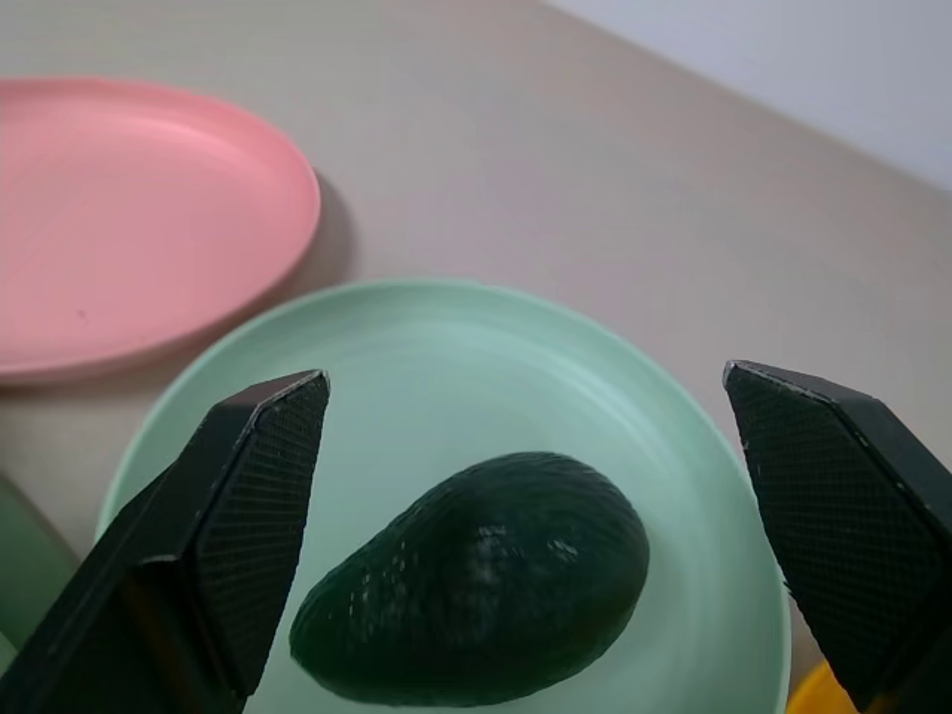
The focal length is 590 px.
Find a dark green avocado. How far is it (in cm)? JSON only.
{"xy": [476, 595], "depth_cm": 12.0}
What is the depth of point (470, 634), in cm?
11.8
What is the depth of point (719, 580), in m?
0.18
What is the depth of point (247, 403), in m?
0.08
